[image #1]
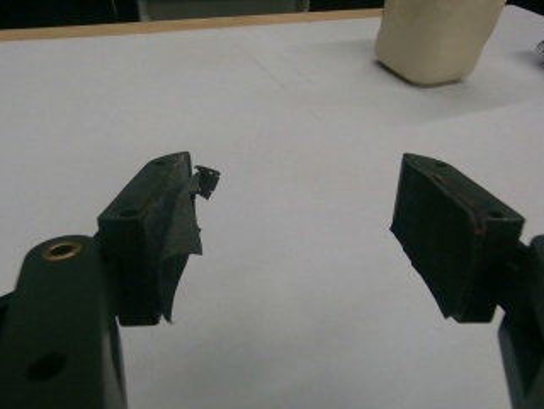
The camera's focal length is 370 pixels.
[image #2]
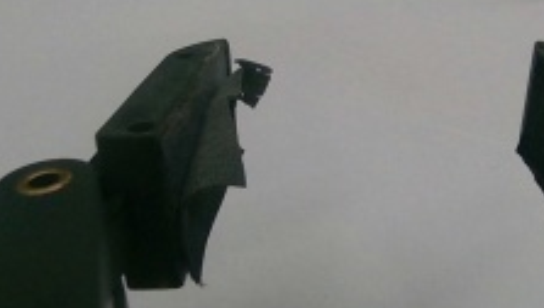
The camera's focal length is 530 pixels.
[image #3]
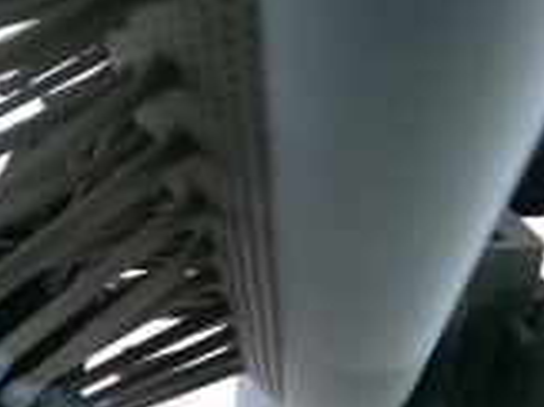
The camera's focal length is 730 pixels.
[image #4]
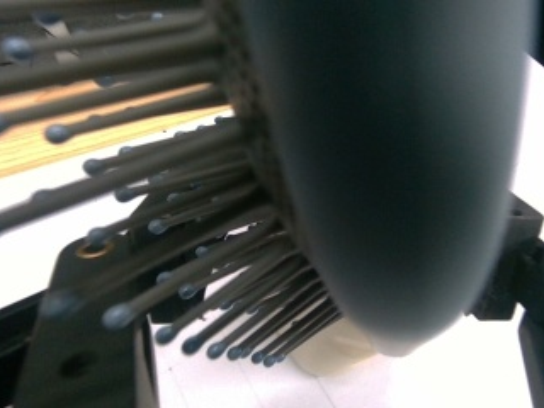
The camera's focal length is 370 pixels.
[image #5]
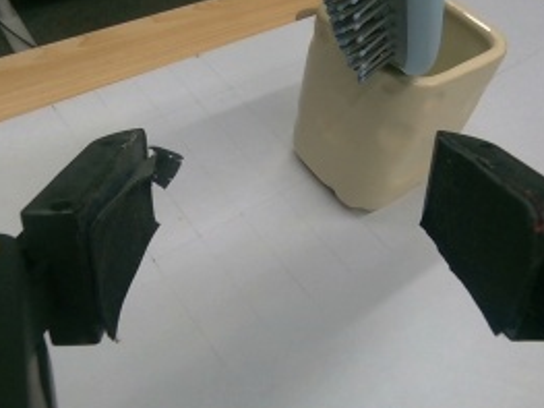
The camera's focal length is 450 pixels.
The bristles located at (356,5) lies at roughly 16.0 cm from the camera.
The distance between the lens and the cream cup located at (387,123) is 22.2 cm.
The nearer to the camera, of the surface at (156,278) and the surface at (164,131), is the surface at (156,278).
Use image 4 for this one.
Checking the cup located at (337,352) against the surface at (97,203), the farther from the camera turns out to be the surface at (97,203).
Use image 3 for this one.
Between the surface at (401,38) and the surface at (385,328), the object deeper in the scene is the surface at (385,328).
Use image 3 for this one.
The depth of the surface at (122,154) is 6.3 cm.
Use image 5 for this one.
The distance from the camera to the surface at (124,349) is 22.5 cm.
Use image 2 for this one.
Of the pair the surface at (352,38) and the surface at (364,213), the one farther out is the surface at (352,38).
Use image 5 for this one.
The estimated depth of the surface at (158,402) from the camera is 21.3 cm.
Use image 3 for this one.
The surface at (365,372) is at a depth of 7.5 cm.
